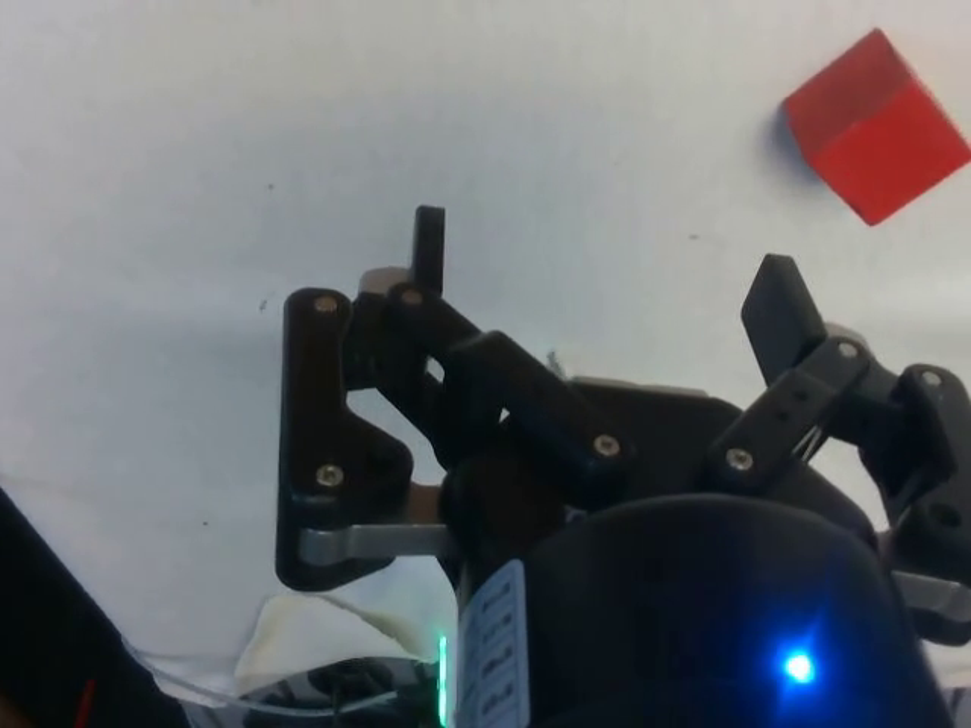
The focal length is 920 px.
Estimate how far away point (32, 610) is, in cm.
102.6
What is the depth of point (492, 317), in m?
0.502
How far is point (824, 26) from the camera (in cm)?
39.1
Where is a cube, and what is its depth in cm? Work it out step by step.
Location: (871, 129)
Opposite edges: (824, 70), (920, 195)
Size in the image = √((920 − 824)² + (195 − 70)²) = 158 px
True size ≈ 6.8 cm
Depth = focal length × true size ÷ size in the image = 920 × 6.8 ÷ 158 = 39.6 cm
